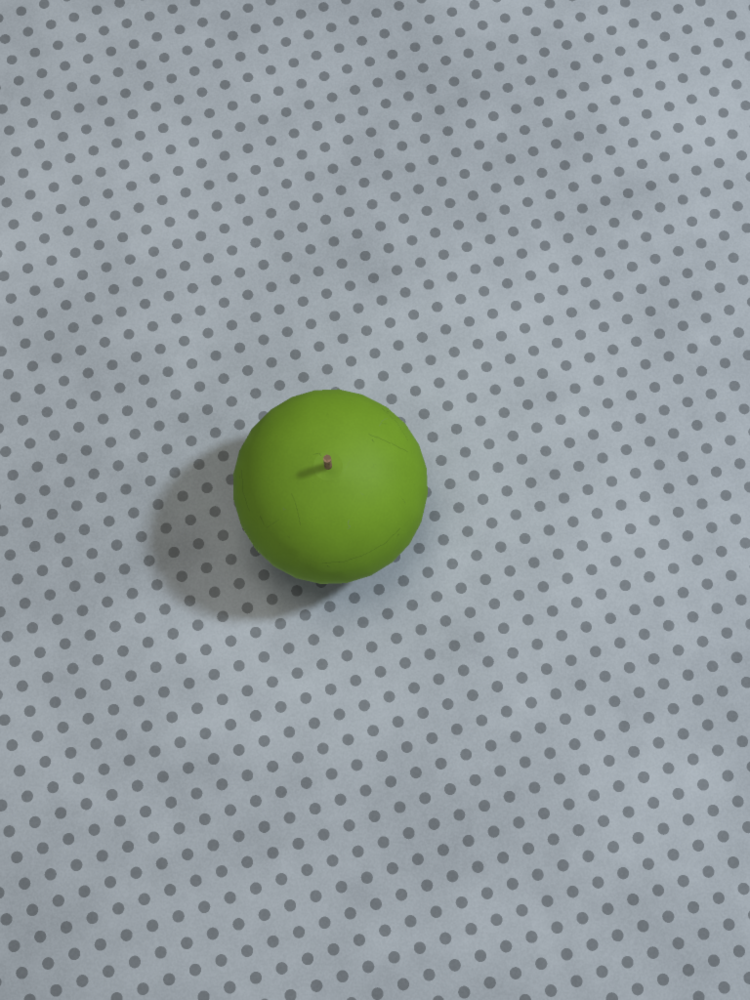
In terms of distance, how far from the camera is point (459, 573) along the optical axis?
534 millimetres

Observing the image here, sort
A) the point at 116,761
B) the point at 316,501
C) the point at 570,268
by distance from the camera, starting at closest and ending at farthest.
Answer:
the point at 316,501, the point at 116,761, the point at 570,268

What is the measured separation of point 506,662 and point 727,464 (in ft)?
0.356

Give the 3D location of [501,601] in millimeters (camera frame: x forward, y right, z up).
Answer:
(532, 45, -36)

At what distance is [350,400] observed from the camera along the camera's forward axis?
49.4 cm

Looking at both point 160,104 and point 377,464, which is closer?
point 377,464

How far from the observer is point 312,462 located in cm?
47.9

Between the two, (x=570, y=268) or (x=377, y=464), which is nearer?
(x=377, y=464)

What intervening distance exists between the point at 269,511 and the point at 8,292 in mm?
148

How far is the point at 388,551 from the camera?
493 mm

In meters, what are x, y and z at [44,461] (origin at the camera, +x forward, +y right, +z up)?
(0.542, -0.120, 0.014)

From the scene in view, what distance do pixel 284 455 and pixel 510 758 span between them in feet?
0.442

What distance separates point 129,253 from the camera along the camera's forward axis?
55.8cm

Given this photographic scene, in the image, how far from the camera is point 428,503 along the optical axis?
0.539 metres

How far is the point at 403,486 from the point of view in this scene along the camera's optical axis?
0.487 metres

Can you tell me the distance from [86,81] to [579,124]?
0.621 feet

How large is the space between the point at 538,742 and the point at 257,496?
0.436ft

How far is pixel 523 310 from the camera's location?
0.554 m

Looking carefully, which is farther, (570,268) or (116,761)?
(570,268)

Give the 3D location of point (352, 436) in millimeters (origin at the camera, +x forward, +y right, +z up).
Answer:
(483, -7, 21)

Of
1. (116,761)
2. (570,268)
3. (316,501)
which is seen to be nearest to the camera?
(316,501)

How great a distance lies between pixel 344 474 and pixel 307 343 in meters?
0.089

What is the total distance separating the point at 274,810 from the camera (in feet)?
1.694
